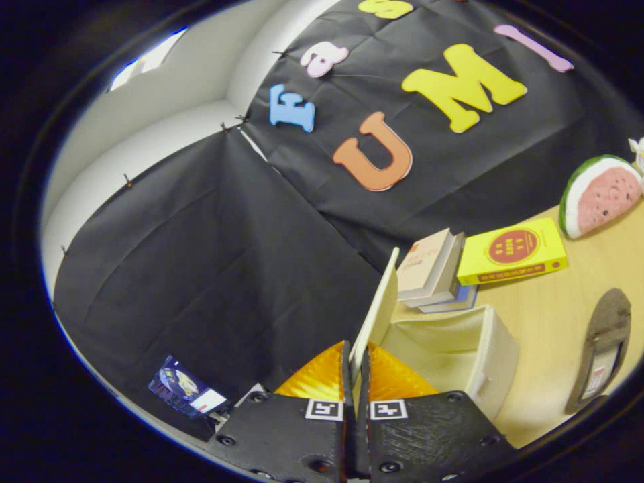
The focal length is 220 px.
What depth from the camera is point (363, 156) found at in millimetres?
827

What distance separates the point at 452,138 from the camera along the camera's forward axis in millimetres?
558

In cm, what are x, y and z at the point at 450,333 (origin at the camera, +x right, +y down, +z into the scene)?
(19.8, 17.1, 27.1)

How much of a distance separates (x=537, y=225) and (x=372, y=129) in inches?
27.66

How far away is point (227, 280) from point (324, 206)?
630mm

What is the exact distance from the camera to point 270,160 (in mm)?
1142

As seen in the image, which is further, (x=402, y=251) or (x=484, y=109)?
(x=402, y=251)

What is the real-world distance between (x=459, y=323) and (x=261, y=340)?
908 millimetres

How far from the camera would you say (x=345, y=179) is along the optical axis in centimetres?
96.0

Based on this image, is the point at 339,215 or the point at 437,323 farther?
the point at 339,215

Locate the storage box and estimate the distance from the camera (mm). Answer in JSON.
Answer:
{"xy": [465, 356], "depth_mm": 281}

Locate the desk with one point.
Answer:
(552,315)

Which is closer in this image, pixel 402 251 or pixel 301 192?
pixel 402 251

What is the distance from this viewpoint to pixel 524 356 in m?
0.18

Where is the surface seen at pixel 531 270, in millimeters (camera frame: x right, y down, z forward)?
(427, 69, 283)

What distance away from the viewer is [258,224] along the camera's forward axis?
1.04m

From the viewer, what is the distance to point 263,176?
1.12 metres

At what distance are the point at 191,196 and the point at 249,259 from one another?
521 mm

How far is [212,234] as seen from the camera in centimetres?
97.1
